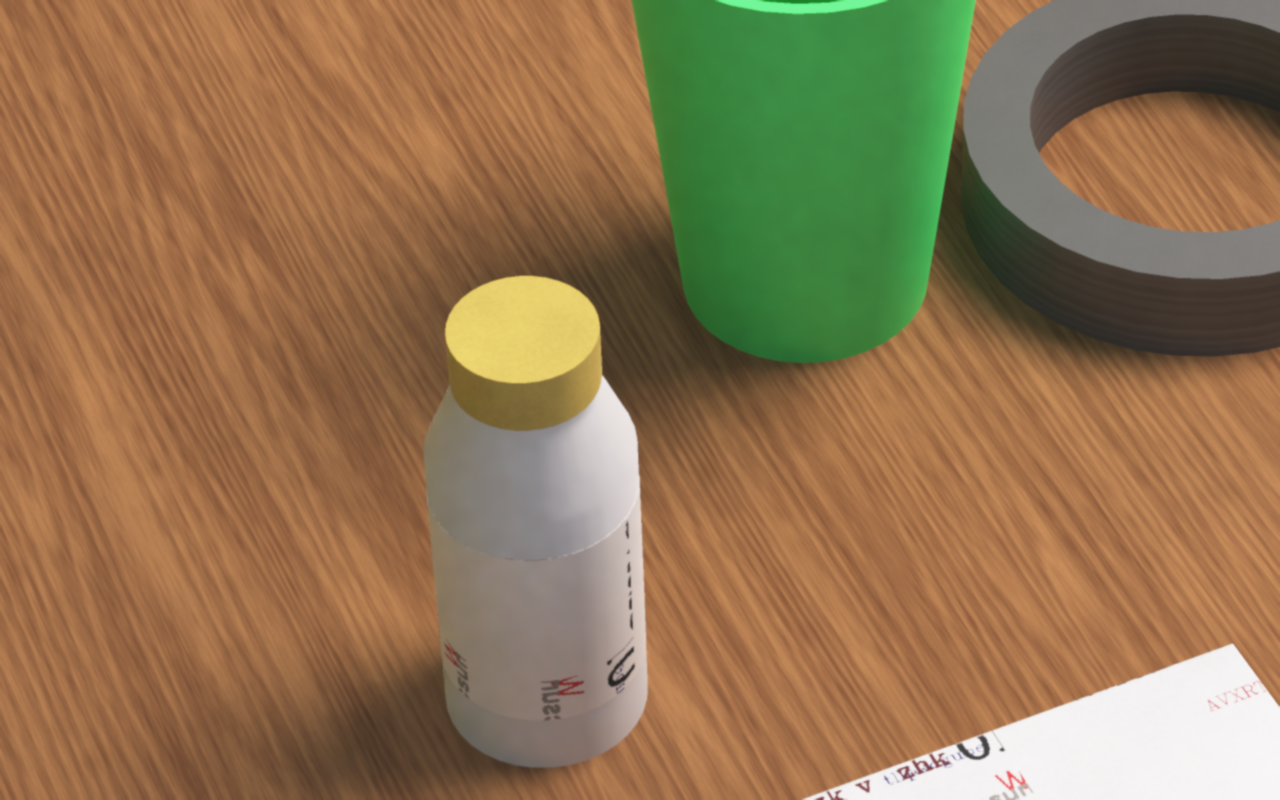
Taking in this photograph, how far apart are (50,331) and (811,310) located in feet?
0.58

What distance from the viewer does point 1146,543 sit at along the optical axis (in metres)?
0.96

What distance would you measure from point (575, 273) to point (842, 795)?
0.23 meters

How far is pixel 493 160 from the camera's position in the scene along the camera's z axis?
41.72 inches

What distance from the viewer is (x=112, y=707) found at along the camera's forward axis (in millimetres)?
940

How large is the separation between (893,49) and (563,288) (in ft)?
0.34

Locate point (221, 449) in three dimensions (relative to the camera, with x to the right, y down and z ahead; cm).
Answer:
(-9.3, 1.1, 99.4)

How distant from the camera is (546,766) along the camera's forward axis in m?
0.92

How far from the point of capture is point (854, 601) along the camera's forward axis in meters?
0.95

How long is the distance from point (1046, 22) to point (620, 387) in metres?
0.14

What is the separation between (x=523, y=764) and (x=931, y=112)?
0.547ft

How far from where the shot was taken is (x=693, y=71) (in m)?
0.95

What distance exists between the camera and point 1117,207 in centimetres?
104.1

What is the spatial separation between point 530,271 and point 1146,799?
0.26 meters

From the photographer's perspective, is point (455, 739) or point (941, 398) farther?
point (941, 398)

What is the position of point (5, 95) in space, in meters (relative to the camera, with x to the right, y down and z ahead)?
(-0.154, -0.074, 1.082)

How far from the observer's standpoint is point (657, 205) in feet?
3.43

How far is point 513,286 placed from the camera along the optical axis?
0.87 metres

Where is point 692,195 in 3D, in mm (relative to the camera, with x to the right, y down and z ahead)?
(12, -45, 981)
